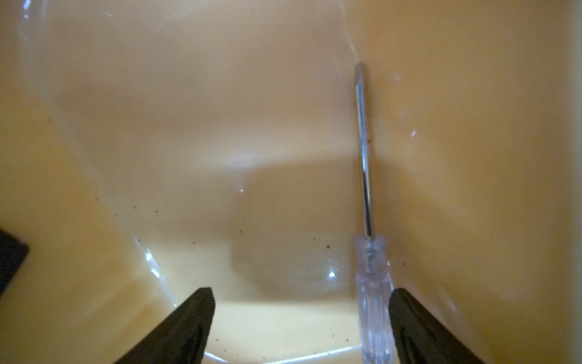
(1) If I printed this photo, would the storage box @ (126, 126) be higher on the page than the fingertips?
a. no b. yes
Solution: b
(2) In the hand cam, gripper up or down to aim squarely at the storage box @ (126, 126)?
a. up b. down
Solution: a
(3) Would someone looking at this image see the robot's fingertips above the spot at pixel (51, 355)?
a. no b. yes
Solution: b
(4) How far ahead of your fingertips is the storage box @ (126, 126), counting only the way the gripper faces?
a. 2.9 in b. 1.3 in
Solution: b
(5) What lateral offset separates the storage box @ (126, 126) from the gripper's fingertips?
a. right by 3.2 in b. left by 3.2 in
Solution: b
